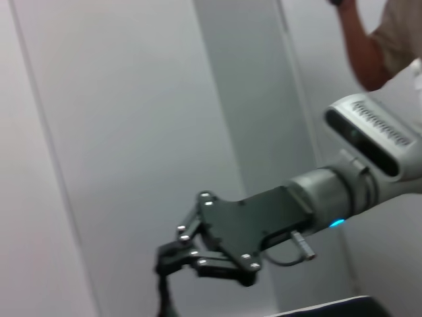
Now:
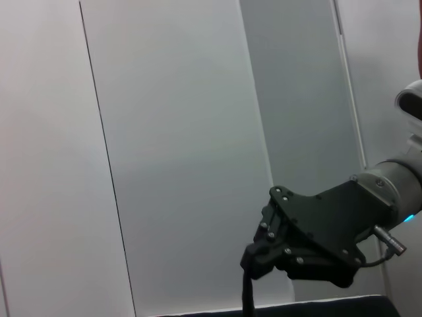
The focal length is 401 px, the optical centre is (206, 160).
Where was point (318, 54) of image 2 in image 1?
[267, 53]
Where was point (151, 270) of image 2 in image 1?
[117, 296]
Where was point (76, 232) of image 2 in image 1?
[29, 266]
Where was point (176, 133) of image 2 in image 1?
[135, 142]
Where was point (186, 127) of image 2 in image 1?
[145, 135]
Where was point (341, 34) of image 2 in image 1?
[287, 32]
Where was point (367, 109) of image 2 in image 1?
[317, 106]
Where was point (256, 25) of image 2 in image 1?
[202, 25]
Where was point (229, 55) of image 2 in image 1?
[187, 55]
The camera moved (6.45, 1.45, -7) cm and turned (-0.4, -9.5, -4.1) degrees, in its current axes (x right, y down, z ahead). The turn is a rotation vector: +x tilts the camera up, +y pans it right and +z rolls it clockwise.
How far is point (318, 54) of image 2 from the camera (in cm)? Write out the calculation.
Match in image 1: (267, 53)
Lens distortion: small
Corrected for the turn = (267, 53) rotated by (0.4, 9.5, 4.1) degrees = (346, 53)
Disparity in x = 346 − 318 = 28 px
Pixels from centre = 346 − 206 = 140 px
Depth = (focal length × move right − pixels from centre × move ahead) / disparity = (401 × 6.45 − 140 × (-7)) / 28 = (2586.45 − (-980)) / 28 = 3566.45 / 28 = 127.4 cm
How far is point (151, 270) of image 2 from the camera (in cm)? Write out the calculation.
Match in image 1: (117, 296)
Lens distortion: small
Corrected for the turn = (117, 296) rotated by (0.4, 9.5, 4.1) degrees = (176, 285)
Disparity in x = 176 − 151 = 25 px
Pixels from centre = 176 − 206 = -30 px
Depth = (focal length × move right − pixels from centre × move ahead) / disparity = (401 × 6.45 − (-30) × (-7)) / 25 = (2586.45 − 210) / 25 = 2376.45 / 25 = 95.1 cm
